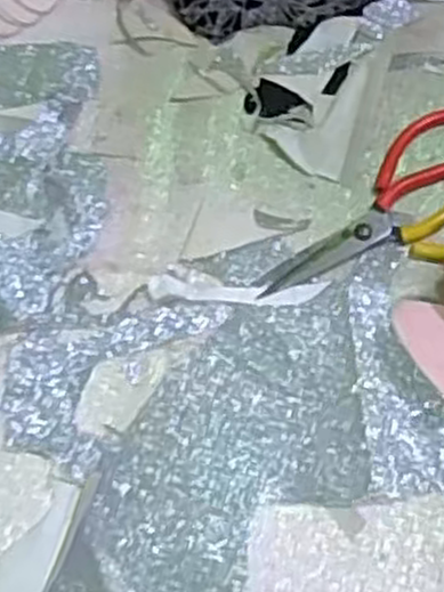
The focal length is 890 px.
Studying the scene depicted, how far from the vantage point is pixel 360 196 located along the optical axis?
0.643 meters

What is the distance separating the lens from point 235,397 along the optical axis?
24.71 inches

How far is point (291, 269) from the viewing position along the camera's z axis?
633 mm

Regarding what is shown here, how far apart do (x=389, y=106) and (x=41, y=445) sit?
344 millimetres

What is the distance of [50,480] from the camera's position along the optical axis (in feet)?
2.085

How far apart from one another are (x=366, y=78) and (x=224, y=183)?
132mm

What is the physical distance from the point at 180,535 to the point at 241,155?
266 millimetres

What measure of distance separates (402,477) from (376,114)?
261 mm

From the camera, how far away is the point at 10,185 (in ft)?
2.152

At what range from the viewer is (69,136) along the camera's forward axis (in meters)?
0.674

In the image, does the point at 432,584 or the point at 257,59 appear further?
the point at 257,59

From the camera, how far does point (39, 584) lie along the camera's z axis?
2.034ft

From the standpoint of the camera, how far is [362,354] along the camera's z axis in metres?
0.619

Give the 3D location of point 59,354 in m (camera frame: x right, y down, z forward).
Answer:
(-0.110, 0.038, 0.649)

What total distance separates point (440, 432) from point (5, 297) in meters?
0.315

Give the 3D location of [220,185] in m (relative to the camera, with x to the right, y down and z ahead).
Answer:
(0.000, -0.082, 0.661)

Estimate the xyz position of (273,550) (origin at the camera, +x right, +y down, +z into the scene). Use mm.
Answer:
(35, 163, 602)

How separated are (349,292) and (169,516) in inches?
7.45

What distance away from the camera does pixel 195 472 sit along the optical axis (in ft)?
2.020
